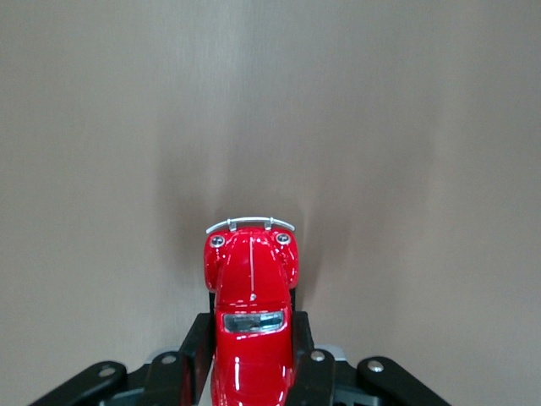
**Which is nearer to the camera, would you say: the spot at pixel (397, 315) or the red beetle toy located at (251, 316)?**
The red beetle toy located at (251, 316).

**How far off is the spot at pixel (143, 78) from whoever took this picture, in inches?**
6.2in.

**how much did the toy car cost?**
can't tell from the photo

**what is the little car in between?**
the black gripper jaws

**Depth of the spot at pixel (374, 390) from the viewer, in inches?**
3.9in.

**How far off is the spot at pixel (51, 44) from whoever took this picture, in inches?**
6.0in.

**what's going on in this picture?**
a shiny red toy car is held between the black jaws of a gripper, with a plain greyish surface behind it.

